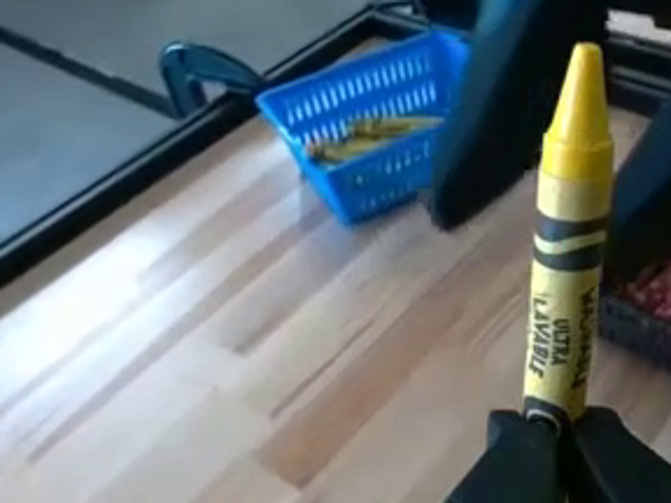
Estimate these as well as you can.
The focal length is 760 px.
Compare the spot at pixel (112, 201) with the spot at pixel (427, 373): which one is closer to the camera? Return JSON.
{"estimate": "spot at pixel (427, 373)"}
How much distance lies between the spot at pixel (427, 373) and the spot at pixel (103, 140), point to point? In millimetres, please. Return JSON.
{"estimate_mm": 2143}
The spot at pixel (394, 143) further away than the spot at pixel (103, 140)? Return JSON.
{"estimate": false}
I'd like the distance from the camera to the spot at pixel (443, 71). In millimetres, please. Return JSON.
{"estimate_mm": 589}
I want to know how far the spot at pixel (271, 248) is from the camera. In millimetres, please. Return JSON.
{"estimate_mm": 523}
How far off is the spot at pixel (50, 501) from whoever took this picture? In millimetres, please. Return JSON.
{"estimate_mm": 409}
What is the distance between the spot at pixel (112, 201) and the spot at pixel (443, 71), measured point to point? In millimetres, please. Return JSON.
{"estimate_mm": 261}
